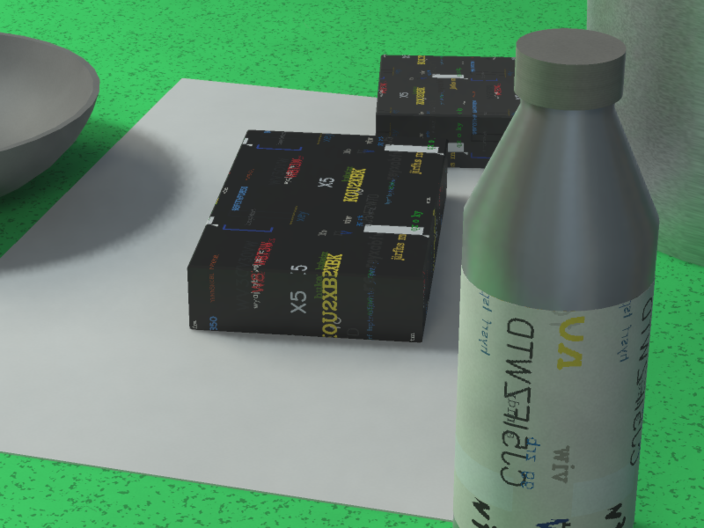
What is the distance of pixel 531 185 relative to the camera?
1.648 ft

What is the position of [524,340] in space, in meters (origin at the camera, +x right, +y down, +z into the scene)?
(0.048, 0.021, 0.514)

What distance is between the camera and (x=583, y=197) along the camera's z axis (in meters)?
0.50

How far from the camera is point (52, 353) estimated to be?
2.258 feet

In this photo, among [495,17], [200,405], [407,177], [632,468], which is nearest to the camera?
[632,468]

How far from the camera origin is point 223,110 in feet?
2.99

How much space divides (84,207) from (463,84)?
0.19 m

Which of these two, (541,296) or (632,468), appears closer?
(541,296)

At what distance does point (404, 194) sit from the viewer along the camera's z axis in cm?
75.3

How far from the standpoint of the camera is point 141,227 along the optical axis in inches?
31.05

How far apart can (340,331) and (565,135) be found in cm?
21.7

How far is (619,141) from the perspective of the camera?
0.51 metres

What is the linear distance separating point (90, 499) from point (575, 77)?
0.729 ft

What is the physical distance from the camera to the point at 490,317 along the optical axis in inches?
20.41

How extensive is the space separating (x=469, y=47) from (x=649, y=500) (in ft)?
1.46

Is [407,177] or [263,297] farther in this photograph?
[407,177]

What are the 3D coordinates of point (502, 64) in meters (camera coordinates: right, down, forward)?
(0.073, -0.097, 0.897)
